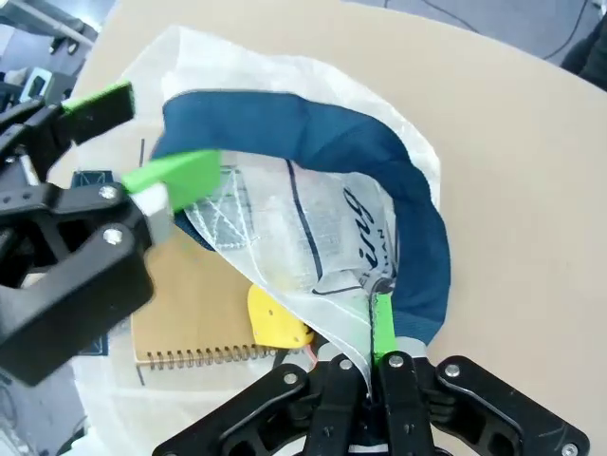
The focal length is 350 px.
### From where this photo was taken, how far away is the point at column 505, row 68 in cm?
30.2 cm.

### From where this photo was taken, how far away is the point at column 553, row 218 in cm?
28.0 cm.

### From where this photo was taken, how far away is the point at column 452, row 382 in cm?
8.6 cm.

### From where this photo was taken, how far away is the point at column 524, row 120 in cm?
29.5 cm.

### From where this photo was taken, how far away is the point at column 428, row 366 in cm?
9.8 cm.

